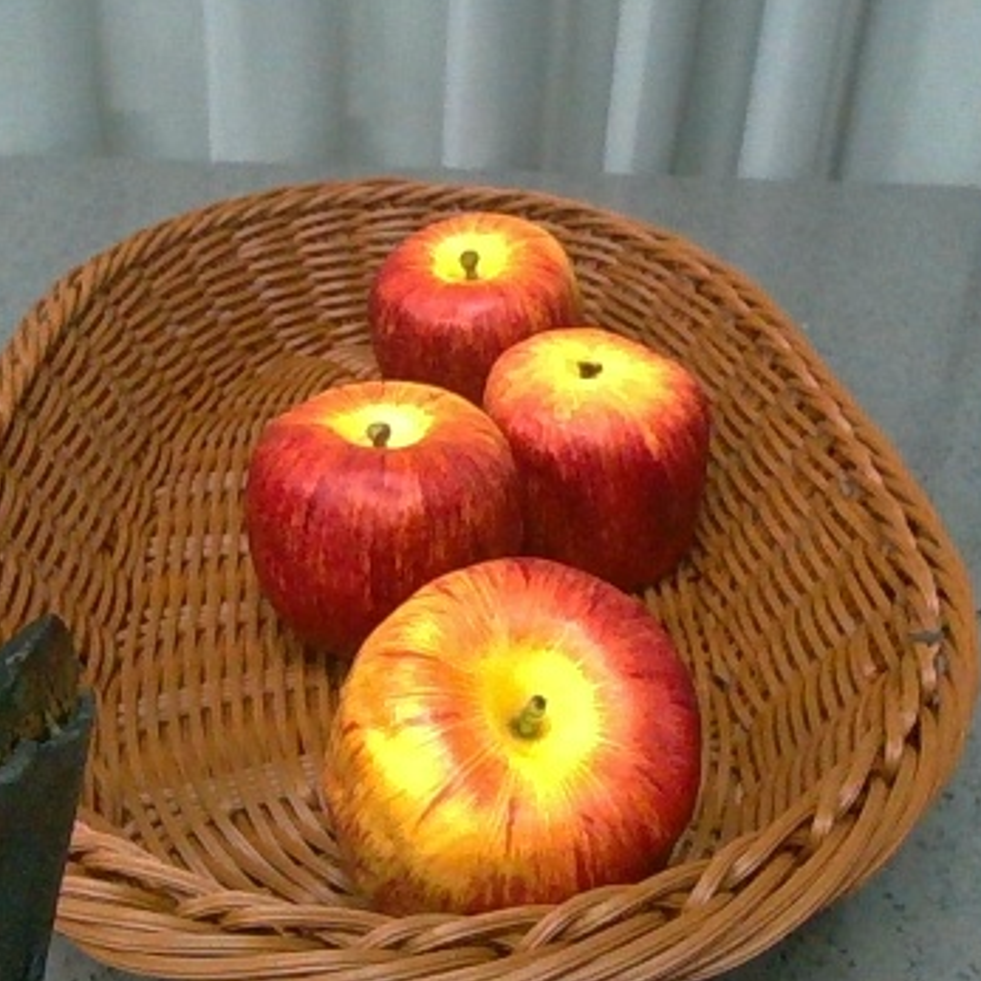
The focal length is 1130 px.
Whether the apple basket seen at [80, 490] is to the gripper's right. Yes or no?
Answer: no
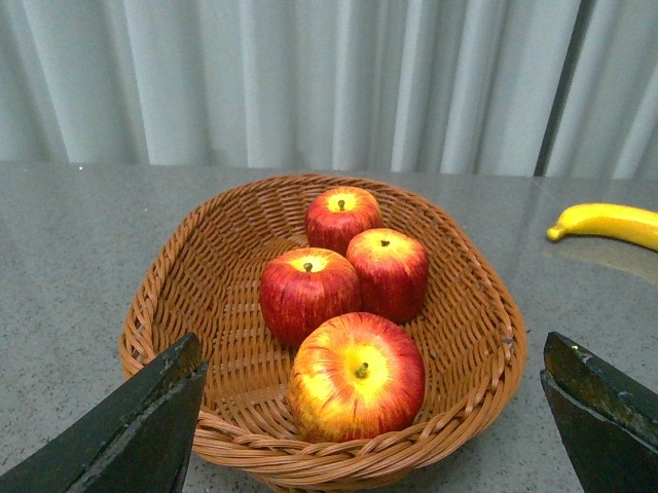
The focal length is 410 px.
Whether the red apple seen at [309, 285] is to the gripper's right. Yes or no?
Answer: no
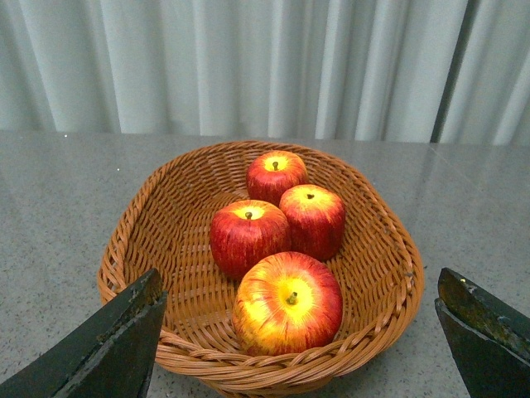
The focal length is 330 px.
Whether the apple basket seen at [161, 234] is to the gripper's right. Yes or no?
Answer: no
